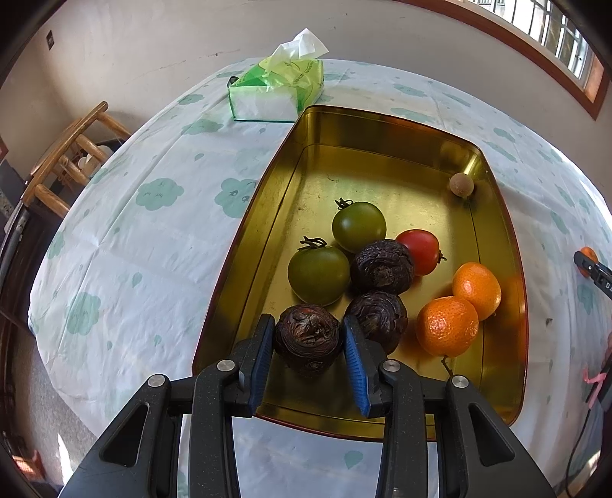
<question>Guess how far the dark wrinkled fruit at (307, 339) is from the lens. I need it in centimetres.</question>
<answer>Roughly 10.2 cm.</answer>
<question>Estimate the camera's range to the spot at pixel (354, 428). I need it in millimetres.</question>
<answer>Roughly 113 mm.</answer>
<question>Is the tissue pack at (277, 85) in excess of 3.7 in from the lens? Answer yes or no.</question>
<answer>Yes.</answer>
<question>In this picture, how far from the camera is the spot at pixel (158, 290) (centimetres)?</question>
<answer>Roughly 15.8 cm.</answer>
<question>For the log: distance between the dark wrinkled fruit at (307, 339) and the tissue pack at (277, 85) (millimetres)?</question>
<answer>Roughly 263 mm.</answer>
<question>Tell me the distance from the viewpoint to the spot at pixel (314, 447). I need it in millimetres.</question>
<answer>Roughly 109 mm.</answer>
